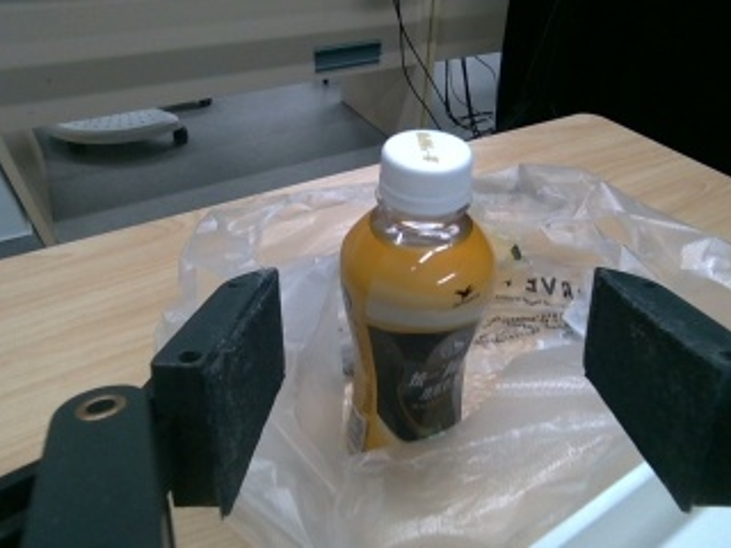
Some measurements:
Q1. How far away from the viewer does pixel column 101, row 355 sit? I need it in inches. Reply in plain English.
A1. 12.0 inches from the camera.

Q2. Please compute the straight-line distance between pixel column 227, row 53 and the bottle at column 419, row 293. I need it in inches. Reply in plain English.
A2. roughly 51.2 inches

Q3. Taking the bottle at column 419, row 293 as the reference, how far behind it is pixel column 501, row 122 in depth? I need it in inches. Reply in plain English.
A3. Pixel column 501, row 122 is farther by 53.8 inches.

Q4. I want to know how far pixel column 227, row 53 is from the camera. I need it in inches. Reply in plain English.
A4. Close to 50.2 inches.

